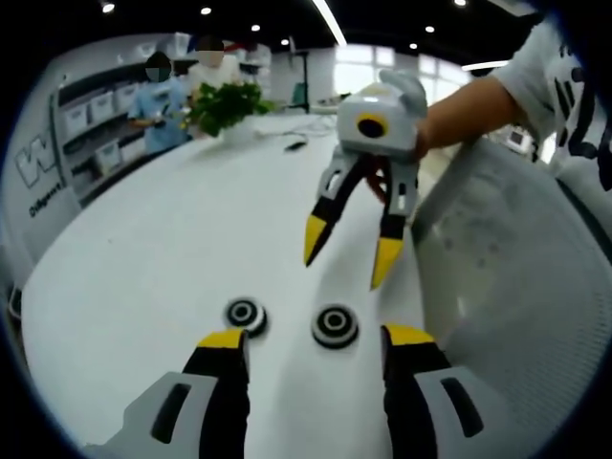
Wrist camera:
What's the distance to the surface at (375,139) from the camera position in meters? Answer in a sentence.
The camera is 0.158 metres from the surface at (375,139).

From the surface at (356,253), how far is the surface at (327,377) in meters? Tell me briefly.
Best guess: 0.161 metres.

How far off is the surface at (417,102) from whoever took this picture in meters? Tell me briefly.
About 0.130 metres.

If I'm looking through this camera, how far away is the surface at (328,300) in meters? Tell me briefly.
Around 0.210 metres.

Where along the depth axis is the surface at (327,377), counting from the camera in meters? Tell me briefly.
Looks like 0.145 metres.

